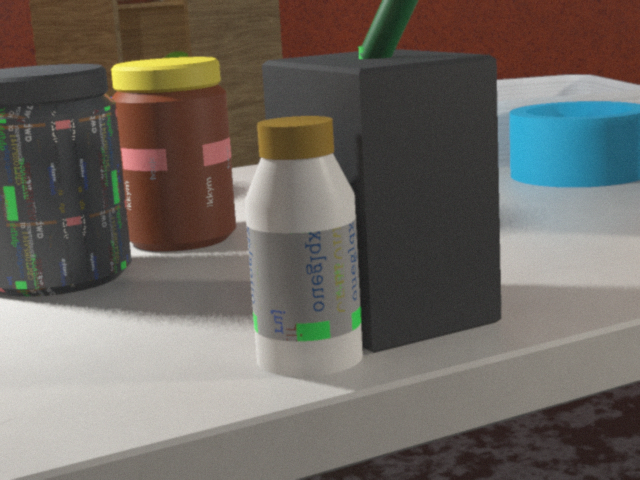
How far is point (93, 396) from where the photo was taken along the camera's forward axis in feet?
1.43

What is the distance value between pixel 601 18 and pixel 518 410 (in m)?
3.79

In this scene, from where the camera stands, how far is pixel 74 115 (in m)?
0.56

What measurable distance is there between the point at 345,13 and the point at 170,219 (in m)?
3.19

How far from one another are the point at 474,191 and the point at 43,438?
0.20 m

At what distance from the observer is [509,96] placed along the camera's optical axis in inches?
39.51

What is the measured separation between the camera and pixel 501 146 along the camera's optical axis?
2.822 ft

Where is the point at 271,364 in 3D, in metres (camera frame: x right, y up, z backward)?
(-0.020, -0.050, -0.447)

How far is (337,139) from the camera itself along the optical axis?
0.46 meters

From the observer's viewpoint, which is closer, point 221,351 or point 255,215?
point 255,215

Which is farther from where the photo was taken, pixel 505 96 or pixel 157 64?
pixel 505 96

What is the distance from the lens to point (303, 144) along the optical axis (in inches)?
16.82

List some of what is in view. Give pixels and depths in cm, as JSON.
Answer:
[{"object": "jar", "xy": [175, 153], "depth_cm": 63.9}]

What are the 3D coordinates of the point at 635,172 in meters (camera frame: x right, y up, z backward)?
(0.223, 0.048, -0.779)

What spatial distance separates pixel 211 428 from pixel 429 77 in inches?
6.58

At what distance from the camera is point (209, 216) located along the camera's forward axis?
0.66m

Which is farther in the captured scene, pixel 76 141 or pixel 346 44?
pixel 346 44

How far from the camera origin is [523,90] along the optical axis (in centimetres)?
100.4
